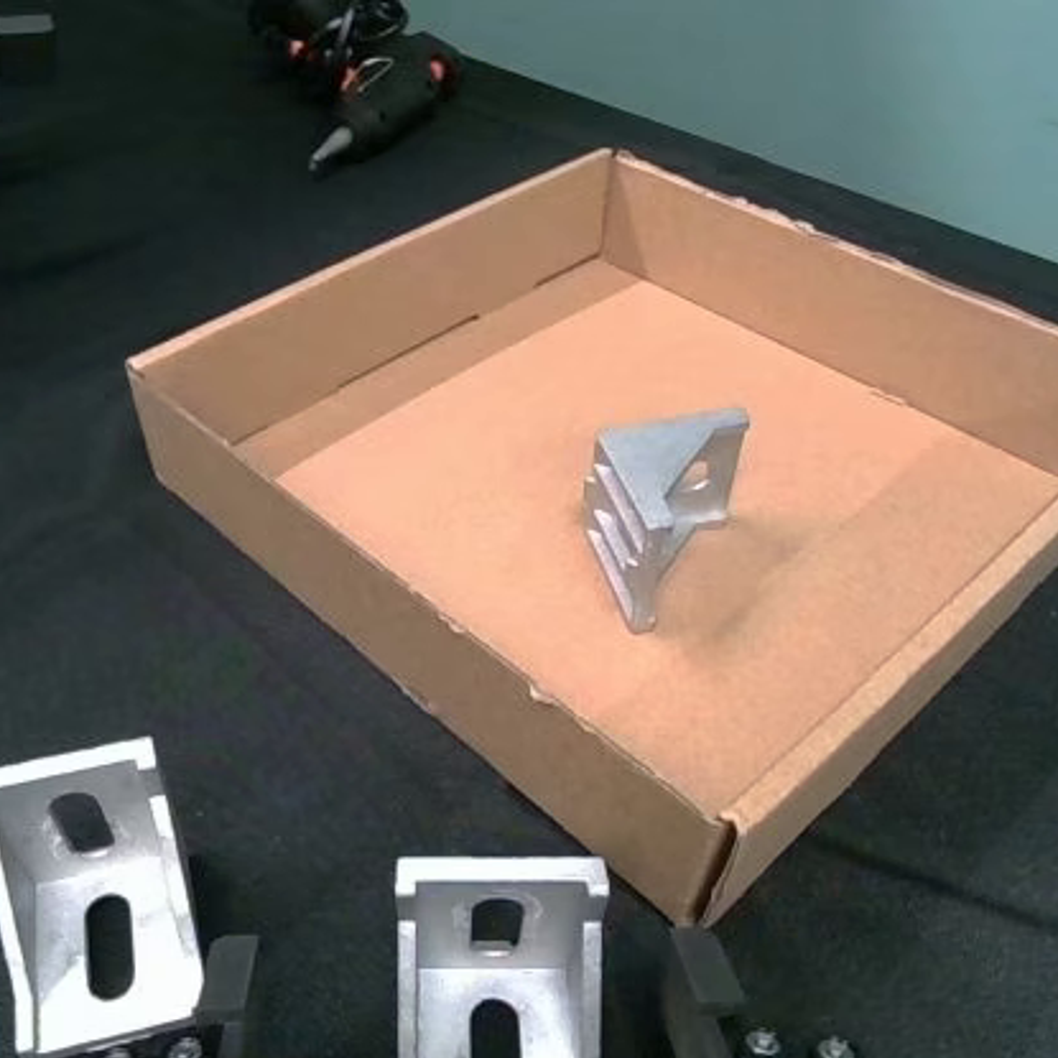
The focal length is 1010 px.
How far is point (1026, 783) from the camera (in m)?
0.224
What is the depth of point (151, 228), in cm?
41.3
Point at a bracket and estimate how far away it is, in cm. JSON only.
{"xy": [659, 483], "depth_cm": 24.0}
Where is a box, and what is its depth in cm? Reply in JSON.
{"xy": [381, 427], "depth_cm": 31.7}
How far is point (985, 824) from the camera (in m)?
0.218
